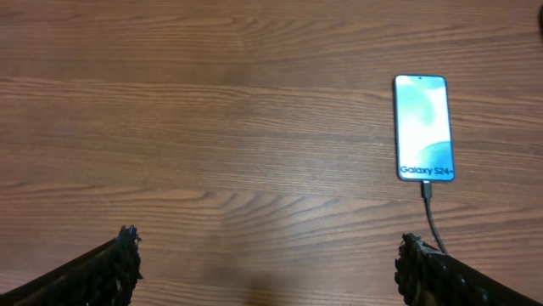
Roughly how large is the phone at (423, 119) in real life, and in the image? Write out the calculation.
Physical size ≈ 15.6 cm
Opposite edges: (421, 75), (426, 180)
Size in pixels = √((426 - 421)² + (180 - 75)²) = 105 px
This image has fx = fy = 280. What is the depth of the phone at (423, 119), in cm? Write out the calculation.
Distance from the camera = focal length × physical size / size in pixels = 280 × 15.6 / 105 = 41.6 cm
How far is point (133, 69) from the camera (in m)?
0.434
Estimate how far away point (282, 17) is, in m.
0.448
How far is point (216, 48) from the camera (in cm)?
43.8
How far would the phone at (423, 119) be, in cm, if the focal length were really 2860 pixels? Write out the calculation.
Distance from the camera = focal length × physical size / size in pixels = 2860 × 15.6 / 105 = 424.9 cm
